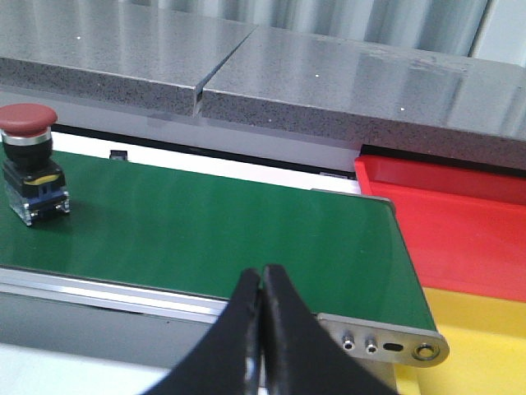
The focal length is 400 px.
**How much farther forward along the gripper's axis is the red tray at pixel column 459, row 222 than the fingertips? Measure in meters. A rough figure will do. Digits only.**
0.35

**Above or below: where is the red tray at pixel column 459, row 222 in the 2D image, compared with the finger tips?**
above

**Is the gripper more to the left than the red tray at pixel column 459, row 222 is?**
yes

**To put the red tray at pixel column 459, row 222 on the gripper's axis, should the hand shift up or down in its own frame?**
down

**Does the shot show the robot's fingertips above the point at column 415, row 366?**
yes

